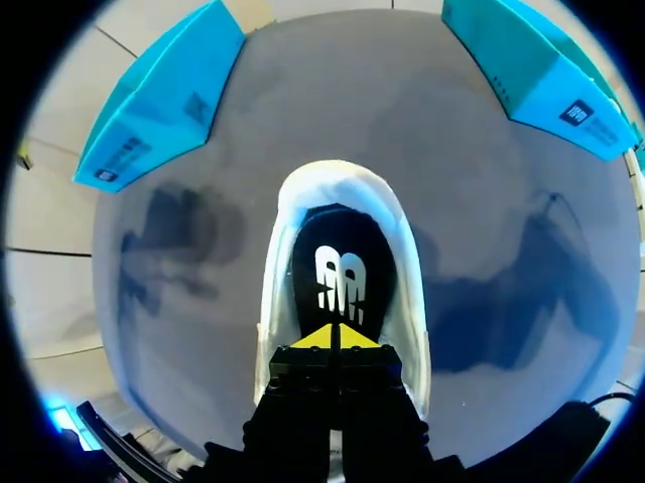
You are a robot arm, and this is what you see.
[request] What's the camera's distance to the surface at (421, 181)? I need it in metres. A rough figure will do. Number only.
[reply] 0.18
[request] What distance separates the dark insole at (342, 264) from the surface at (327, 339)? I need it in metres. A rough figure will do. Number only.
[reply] 0.04
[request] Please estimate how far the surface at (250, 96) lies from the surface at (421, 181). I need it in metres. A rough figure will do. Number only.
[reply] 0.25
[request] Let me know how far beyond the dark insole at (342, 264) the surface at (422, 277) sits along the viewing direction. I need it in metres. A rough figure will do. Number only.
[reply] 0.06
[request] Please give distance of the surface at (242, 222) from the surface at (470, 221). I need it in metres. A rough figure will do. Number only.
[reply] 0.23
